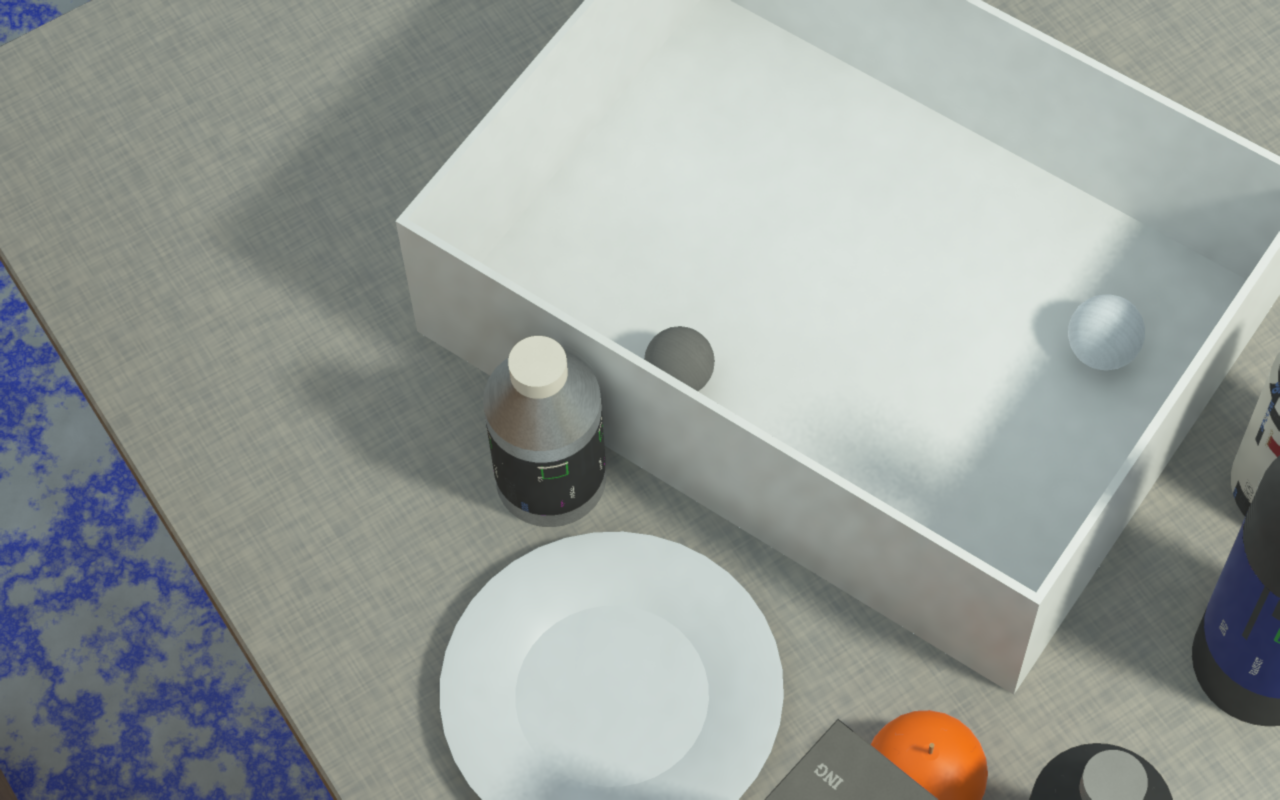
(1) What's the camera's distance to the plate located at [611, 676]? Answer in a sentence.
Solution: Its depth is about 1.39 m.
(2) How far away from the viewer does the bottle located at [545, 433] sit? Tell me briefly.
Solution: 1.35 m.
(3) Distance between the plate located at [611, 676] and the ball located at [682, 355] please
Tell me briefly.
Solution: Somewhere around 0.18 m.
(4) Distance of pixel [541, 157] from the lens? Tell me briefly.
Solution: Roughly 1.51 m.
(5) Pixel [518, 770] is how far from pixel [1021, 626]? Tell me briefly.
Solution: Best guess: 0.27 m.
